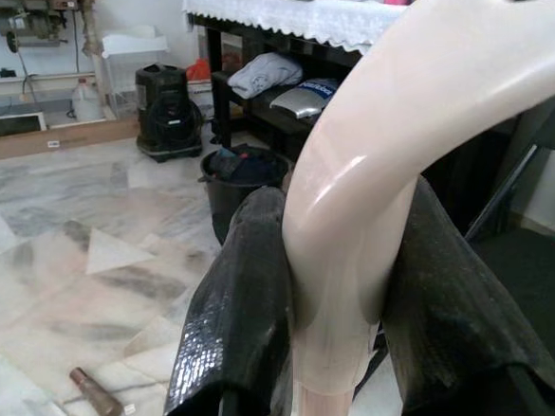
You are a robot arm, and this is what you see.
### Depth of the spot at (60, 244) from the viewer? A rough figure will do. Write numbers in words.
one hundred twenty-four centimetres

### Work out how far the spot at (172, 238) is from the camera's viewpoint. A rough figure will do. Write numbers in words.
one hundred twenty-nine centimetres

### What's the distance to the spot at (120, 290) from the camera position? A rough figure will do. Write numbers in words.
one hundred nine centimetres

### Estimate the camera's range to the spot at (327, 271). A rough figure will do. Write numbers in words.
seven centimetres

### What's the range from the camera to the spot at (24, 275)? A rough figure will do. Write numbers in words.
one hundred twelve centimetres

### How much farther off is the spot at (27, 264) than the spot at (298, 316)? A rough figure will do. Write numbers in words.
one hundred eight centimetres

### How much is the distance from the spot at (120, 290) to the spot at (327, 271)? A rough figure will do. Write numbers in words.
one hundred fourteen centimetres

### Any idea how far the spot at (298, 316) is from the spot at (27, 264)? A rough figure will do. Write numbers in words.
one hundred thirty-three centimetres

